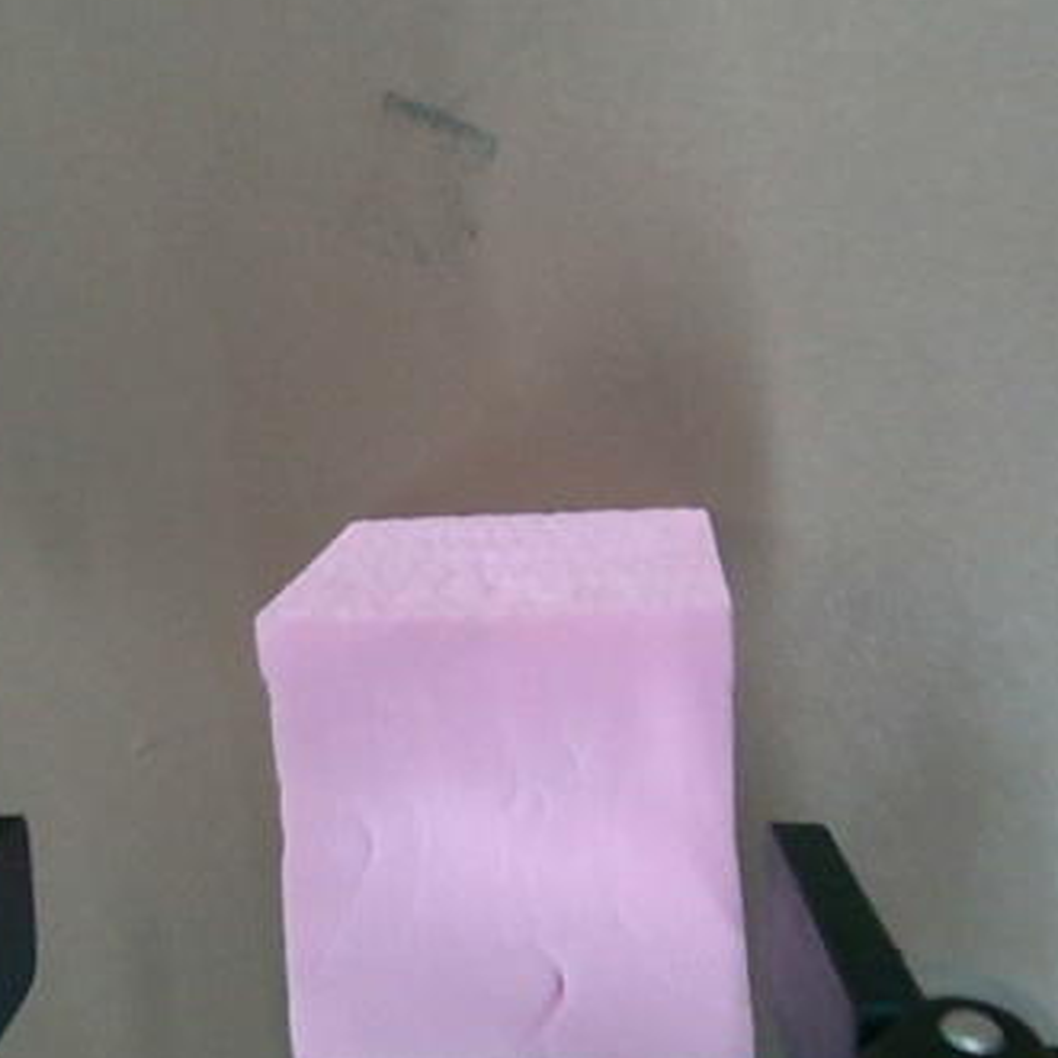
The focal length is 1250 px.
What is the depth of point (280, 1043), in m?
0.222
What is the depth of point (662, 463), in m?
0.201
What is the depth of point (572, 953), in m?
0.149
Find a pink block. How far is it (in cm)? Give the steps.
Location: (504, 748)
Endpoints: (282, 812), (731, 789)
Apparent size = √((731 - 282)² + (812 - 789)²) = 450 px
Actual size ≈ 5.4 cm
Depth = focal length × actual size / apparent size = 1250 × 5.4 / 450 = 15.0 cm
